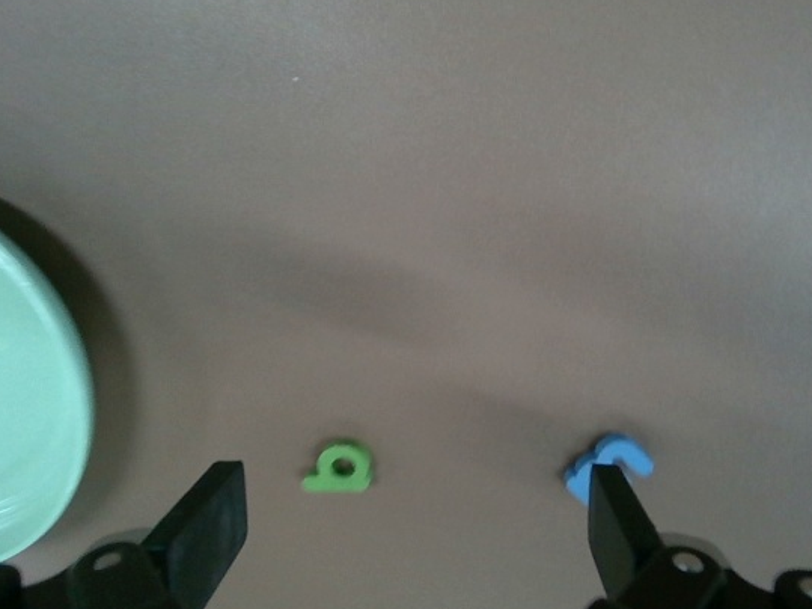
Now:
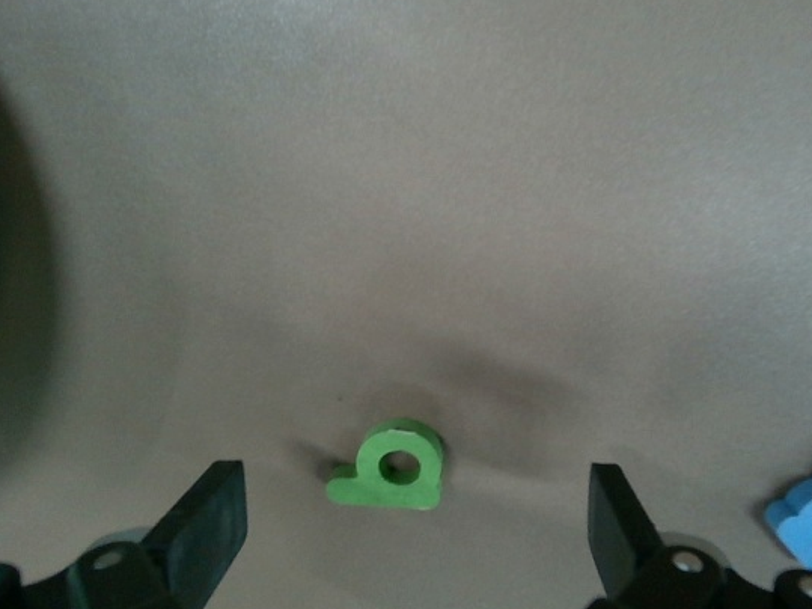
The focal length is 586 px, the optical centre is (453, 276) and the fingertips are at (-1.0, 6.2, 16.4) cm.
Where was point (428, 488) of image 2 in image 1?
[361, 478]
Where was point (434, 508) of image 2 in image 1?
[365, 490]
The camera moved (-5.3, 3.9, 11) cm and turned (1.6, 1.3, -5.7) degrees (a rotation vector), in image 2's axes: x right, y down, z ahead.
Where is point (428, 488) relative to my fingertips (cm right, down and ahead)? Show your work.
Match in image 1: (361, 478)
Lens distortion: small
Without the rotation = (361, 478) rotated by (-1.6, -1.3, 5.7) degrees = (326, 486)
Shift in x = 326 − 428 = -102 px
Pixels from centre = 326 − 453 = -127 px
Depth = (focal length × move right − pixels from centre × move ahead) / shift = (586 × (-5.3) − (-127) × 11) / (-102) = (-3105.8 − (-1397)) / (-102) = -1708.8 / (-102) = 16.8 cm
Right of the camera = (x − centre x) × depth / focal length = (428 − 453) × 16.8 / 586 = -0.7 cm
Down from the camera = (y − centre y) × depth / focal length = (488 − 276) × 16.8 / 586 = 6.1 cm
From the fingertips = (right, down, depth) − fingertips = (-0.7, 6.1, 16.8) − (-1.0, 6.2, 16.4) = (0.3, -0.1, 0.4) cm
Between the fingers? yes
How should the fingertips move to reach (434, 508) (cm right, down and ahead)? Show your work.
Match in image 1: (365, 490)
Lens distortion: small
Without the rotation = (365, 490) rotated by (-1.6, -1.3, 5.7) degrees = (328, 499)
Shift in x = 328 − 434 = -106 px
Pixels from centre = 328 − 453 = -125 px
Depth = (focal length × move right − pixels from centre × move ahead) / shift = (586 × (-5.3) − (-125) × 11) / (-106) = (-3105.8 − (-1375)) / (-106) = -1730.8 / (-106) = 16.3 cm
Right of the camera = (x − centre x) × depth / focal length = (434 − 453) × 16.3 / 586 = -0.5 cm
Down from the camera = (y − centre y) × depth / focal length = (508 − 276) × 16.3 / 586 = 6.5 cm
From the fingertips = (right, down, depth) − fingertips = (-0.5, 6.5, 16.3) − (-1.0, 6.2, 16.4) = (0.5, 0.3, -0.1) cm
Between the fingers? yes
